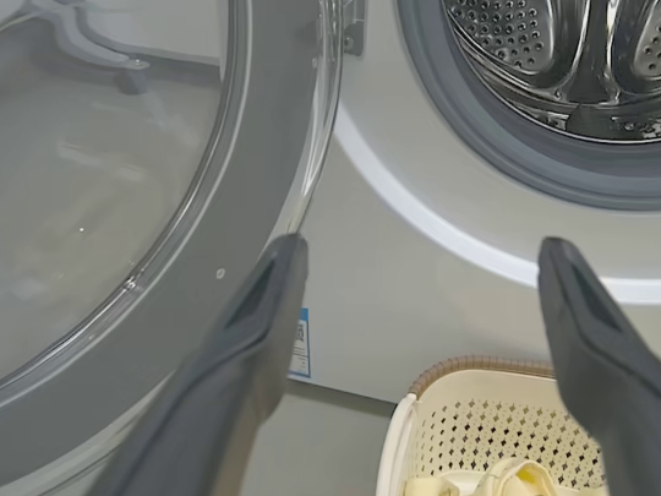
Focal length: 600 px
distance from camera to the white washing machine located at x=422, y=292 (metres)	0.51
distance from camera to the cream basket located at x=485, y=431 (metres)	0.55
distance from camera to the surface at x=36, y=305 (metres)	0.29
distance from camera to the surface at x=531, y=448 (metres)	0.55
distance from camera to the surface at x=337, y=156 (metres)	0.45
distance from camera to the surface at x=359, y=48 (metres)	0.40
